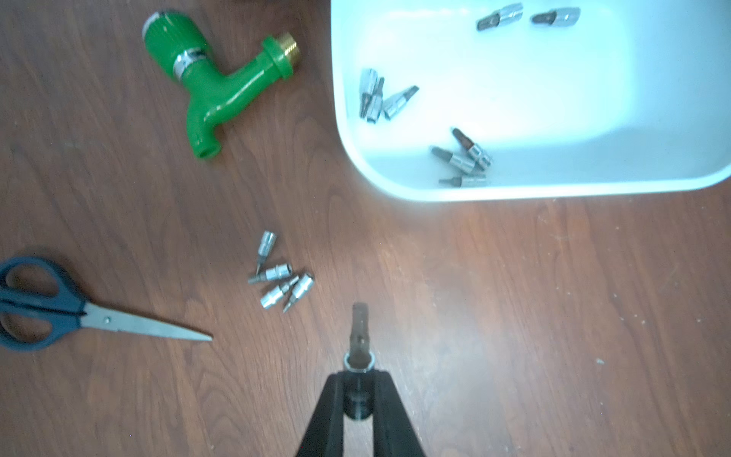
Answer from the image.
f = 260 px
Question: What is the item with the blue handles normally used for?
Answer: It is used for cutting things such as paper or string.

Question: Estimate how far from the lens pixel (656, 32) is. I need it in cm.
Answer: 20.3 centimeters.

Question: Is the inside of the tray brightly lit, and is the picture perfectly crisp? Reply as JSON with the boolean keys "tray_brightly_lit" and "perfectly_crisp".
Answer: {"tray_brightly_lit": true, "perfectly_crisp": false}

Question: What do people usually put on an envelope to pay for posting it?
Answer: A postage stamp

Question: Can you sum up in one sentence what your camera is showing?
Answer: A gripper is holding a bit socket above a brown wood-grain surface with scissors, a green tap, some loose bit sockets and a white tray holding more of them.

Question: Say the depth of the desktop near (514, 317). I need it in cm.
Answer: 20.8 centimeters.

